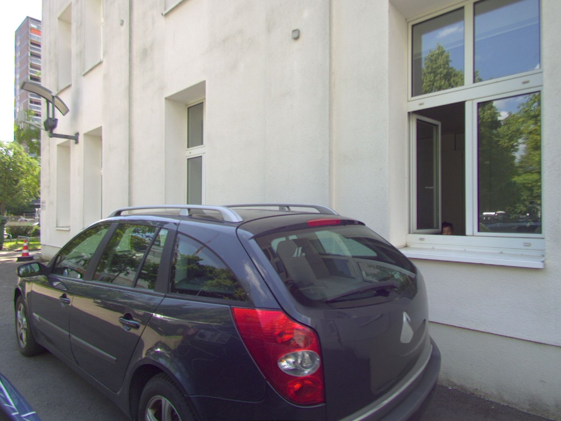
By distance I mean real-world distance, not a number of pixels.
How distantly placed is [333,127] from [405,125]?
27.0 inches

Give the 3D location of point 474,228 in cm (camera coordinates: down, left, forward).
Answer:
(15, -171, 309)

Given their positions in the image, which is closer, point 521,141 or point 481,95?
point 481,95

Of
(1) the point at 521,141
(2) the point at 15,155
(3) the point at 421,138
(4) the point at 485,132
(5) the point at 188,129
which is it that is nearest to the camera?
(4) the point at 485,132

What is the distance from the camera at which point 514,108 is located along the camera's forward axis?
19.7ft

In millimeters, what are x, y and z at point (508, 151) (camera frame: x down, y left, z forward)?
(-1081, -4286, 6638)

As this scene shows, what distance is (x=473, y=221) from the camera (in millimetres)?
3065

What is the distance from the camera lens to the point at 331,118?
3533mm

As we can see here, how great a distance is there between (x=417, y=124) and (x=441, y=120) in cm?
56

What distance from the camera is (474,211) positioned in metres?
3.09

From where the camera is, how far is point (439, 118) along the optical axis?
12.4ft

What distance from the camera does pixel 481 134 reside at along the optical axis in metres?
3.08

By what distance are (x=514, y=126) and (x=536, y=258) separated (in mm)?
5676

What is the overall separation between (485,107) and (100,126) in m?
7.60

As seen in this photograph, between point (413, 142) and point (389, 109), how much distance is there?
0.48 meters

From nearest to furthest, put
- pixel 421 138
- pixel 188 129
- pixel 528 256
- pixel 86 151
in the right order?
1. pixel 528 256
2. pixel 421 138
3. pixel 188 129
4. pixel 86 151

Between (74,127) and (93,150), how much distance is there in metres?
0.96

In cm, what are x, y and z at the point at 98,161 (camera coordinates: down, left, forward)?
(-118, 447, 855)

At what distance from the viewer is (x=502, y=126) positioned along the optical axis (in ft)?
23.2

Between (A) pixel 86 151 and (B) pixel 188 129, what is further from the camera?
(A) pixel 86 151

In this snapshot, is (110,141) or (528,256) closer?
(528,256)

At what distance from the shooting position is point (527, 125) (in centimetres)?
677

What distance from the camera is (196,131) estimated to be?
20.8 ft
